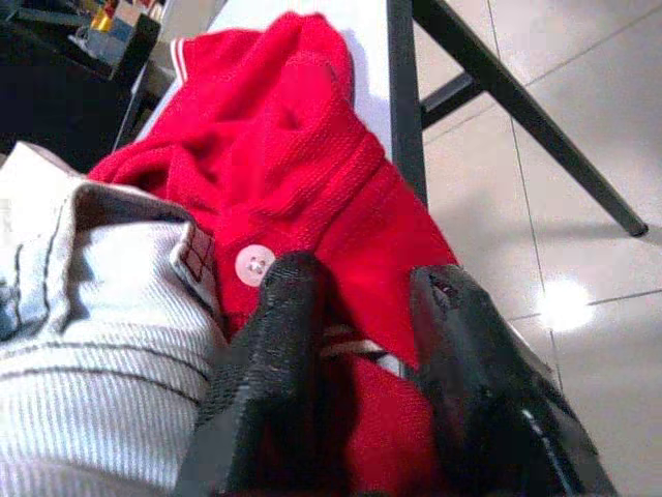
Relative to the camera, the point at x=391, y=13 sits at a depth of 7.1 inches.
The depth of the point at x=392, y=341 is 3.8 inches.
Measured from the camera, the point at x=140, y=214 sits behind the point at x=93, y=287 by 0.9 inches.
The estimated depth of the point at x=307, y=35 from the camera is 7.5 inches.
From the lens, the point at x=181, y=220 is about 4.9 inches away.
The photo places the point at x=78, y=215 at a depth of 4.3 inches.
